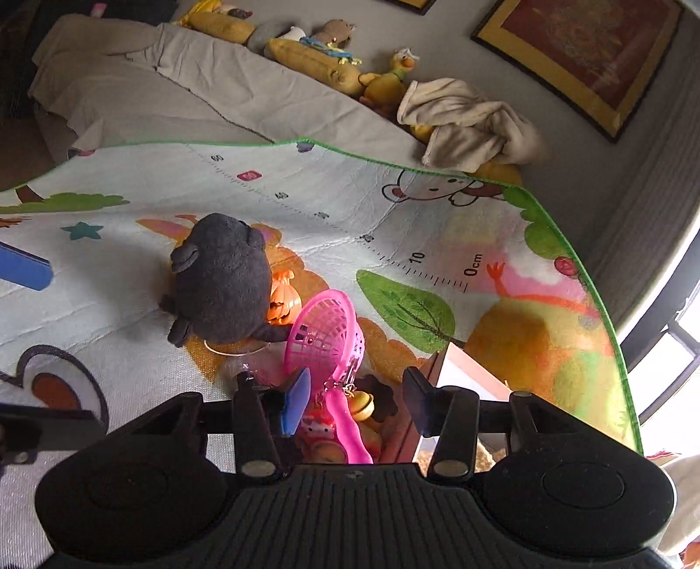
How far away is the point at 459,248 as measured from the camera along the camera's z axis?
52.8 cm

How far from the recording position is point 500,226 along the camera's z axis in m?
0.513

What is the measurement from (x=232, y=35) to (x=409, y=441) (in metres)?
1.661

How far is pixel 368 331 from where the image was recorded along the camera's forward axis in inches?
13.81

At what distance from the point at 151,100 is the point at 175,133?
292 mm

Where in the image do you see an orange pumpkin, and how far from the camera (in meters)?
(285, 298), 0.262 meters

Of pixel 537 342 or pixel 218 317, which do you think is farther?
pixel 537 342

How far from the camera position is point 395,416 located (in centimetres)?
21.6

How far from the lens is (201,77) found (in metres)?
1.083

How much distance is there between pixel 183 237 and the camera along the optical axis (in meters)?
0.286

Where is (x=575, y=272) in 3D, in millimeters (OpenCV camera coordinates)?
(335, -34, 413)

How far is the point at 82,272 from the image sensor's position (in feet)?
0.605

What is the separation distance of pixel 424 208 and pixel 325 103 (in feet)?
2.160

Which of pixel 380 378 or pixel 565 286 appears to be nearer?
pixel 380 378

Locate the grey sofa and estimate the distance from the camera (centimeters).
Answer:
(197, 96), 101.0 centimeters

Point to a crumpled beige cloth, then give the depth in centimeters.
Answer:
(468, 123), 82.3 centimeters

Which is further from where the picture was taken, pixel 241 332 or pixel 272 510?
pixel 241 332

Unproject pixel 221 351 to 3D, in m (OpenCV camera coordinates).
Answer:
(-0.098, 0.041, 0.223)

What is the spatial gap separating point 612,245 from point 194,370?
1.030 meters

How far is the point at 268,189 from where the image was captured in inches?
24.77

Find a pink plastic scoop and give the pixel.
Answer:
[324,337]

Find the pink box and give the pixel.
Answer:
[464,368]

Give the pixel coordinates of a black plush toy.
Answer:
[223, 280]
